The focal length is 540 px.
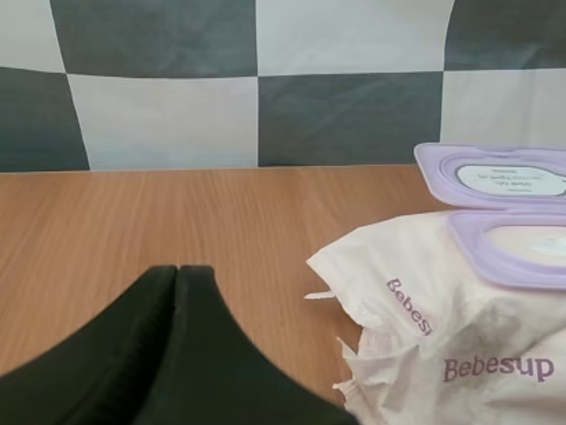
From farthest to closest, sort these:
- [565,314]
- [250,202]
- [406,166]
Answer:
[406,166]
[250,202]
[565,314]

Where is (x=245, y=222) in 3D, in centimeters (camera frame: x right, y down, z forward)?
(-2.8, 0.7, 39.2)

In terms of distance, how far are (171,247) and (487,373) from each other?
0.703 ft

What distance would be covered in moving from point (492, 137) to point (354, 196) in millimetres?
144

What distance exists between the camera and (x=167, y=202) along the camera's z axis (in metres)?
0.410

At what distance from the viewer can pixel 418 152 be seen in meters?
0.329

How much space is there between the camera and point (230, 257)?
0.357 meters

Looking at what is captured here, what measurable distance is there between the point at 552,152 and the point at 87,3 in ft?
1.116

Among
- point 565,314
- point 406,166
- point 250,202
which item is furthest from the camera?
point 406,166

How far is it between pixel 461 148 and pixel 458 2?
14.3 cm

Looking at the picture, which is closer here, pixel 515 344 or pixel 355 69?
pixel 515 344

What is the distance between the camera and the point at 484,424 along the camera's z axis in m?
0.223

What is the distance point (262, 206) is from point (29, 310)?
179 mm

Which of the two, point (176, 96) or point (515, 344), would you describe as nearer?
point (515, 344)

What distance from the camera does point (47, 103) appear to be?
43.1 centimetres

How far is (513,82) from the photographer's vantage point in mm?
454

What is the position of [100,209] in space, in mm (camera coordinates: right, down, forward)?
(-140, -3, 400)

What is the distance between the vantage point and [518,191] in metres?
0.305

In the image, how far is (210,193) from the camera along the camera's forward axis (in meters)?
0.421

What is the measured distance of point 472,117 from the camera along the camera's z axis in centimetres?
46.2

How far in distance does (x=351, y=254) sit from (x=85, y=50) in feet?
0.877

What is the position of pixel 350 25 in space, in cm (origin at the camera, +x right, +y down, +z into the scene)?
(5.3, -14.7, 41.6)
